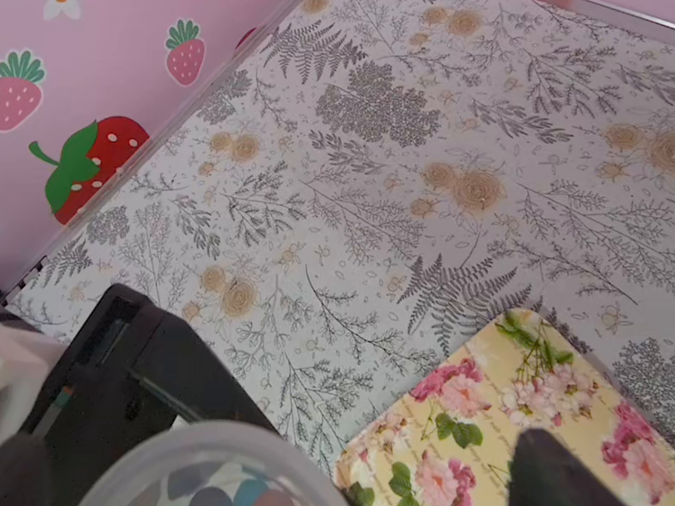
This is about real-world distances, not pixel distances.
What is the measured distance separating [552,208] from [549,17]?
0.771 ft

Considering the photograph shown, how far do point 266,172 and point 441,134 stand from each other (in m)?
0.207

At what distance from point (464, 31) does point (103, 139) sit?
1.627ft

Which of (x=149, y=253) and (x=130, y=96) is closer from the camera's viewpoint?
(x=149, y=253)

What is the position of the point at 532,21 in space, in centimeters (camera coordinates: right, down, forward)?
(22.5, -25.4, 64.7)

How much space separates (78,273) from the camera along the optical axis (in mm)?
676

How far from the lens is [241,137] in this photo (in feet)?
2.276

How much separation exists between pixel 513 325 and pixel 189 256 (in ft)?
1.141

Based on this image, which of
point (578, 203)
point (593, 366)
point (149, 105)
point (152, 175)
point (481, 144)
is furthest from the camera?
point (149, 105)

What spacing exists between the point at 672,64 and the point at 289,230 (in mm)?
419

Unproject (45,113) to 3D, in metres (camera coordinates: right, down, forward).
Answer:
(-0.370, -0.164, 0.653)

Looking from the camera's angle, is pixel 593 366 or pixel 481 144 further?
pixel 481 144

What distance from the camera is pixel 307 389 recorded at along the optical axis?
1.784 feet

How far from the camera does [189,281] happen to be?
627 millimetres

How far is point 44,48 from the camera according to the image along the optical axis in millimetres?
607

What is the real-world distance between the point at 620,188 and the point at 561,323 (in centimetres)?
13.5

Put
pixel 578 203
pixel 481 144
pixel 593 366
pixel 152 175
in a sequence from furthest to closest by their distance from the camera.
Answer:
pixel 152 175, pixel 481 144, pixel 578 203, pixel 593 366

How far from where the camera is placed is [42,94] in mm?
637

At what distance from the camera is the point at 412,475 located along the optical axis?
1.611ft

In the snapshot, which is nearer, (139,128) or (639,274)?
(639,274)

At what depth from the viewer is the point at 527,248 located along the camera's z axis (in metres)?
0.542

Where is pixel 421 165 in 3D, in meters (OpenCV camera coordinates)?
(0.087, -0.091, 0.608)

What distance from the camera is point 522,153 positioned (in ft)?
1.911
